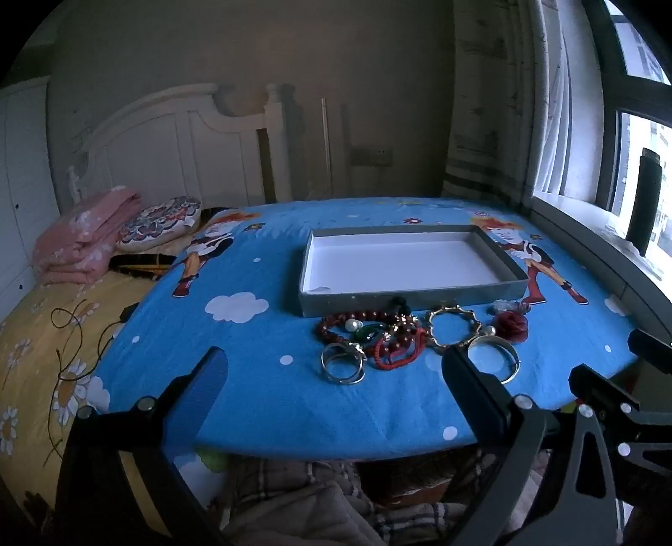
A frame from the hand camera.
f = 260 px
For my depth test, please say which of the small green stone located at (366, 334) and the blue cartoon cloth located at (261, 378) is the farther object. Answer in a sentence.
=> Between the small green stone located at (366, 334) and the blue cartoon cloth located at (261, 378), the greater distance from the camera belongs to the small green stone.
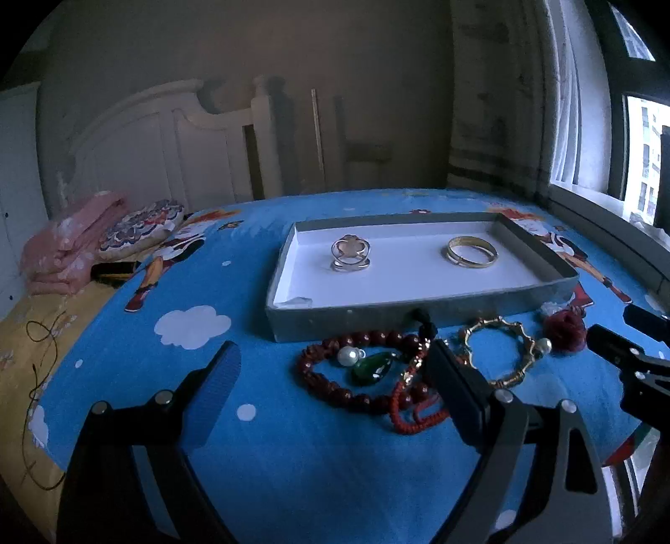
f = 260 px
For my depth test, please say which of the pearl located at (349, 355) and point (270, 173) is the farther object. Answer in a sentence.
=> Between the pearl located at (349, 355) and point (270, 173), the greater distance from the camera belongs to point (270, 173).
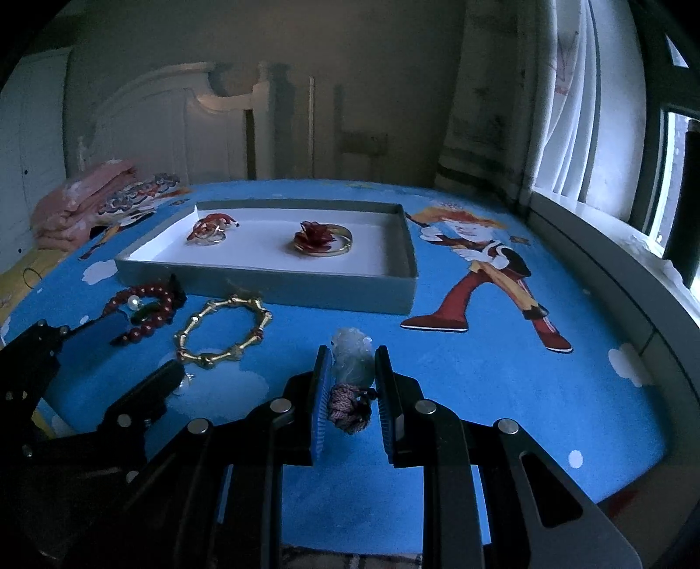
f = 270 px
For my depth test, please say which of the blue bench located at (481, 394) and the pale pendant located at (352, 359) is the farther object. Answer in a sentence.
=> Between the blue bench located at (481, 394) and the pale pendant located at (352, 359), the greater distance from the camera belongs to the blue bench.
